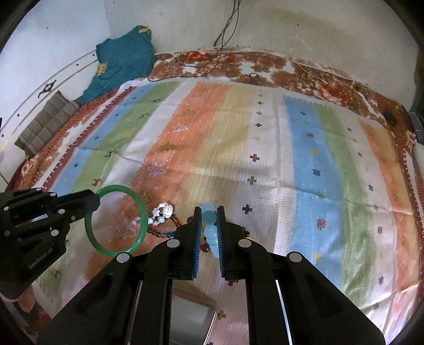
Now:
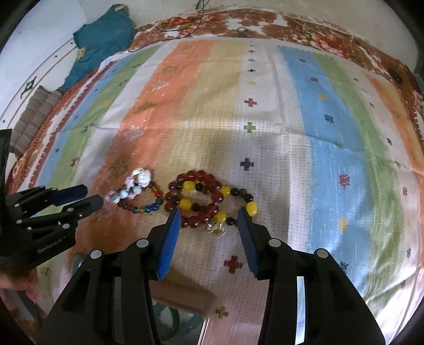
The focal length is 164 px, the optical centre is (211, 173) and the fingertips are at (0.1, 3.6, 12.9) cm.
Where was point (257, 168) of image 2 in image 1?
[254, 213]
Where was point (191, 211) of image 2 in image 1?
[204, 240]
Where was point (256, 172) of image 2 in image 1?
[253, 216]
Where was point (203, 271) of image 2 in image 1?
[209, 284]
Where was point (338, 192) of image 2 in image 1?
[315, 232]
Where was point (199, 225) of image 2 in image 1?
[209, 250]
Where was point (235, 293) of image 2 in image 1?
[232, 300]
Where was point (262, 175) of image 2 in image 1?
[258, 218]
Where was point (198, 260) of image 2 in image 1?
[205, 276]
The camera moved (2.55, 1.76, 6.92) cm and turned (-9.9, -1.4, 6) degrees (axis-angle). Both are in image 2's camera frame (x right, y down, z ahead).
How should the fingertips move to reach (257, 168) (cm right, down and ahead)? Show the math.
Same point in image 1: (254, 213)
Lens distortion: too large to triangulate
Depth by eye ≈ 18.8 cm
Right of the camera = (x - centre x) · depth / focal length = (257 - 211) · 18.8 / 164 = 5.3 cm
Down from the camera = (y - centre y) · depth / focal length = (168 - 173) · 18.8 / 164 = -0.6 cm
From the fingertips = (right, down, depth) - fingertips = (5.3, -0.6, 18.8) - (0.1, 3.6, 12.9) = (5.2, -4.2, 5.9) cm
Would the fingertips close on that exact spot? no
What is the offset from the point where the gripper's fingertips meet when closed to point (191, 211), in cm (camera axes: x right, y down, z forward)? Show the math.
Same point in image 1: (204, 240)
Lens distortion: small
Without the rotation = (204, 240) rotated by (9.9, 1.4, -6) degrees = (214, 209)
Shift in x = 214 - 191 = 23 px
Pixels from centre = 214 - 211 = 3 px
Depth = (focal length · move right - pixels from centre · move ahead) / shift = (164 · 2.55 - 3 · 6.92) / 23 = (418.2 - 20.76) / 23 = 397.44 / 23 = 17.3 cm
Right of the camera = (x - centre x) · depth / focal length = (191 - 211) · 17.3 / 164 = -2.1 cm
Down from the camera = (y - centre y) · depth / focal length = (211 - 173) · 17.3 / 164 = 4.0 cm
From the fingertips = (right, down, depth) - fingertips = (-2.1, 4.0, 17.3) - (0.1, 3.6, 12.9) = (-2.2, 0.4, 4.4) cm
Would the fingertips close on that exact spot? no
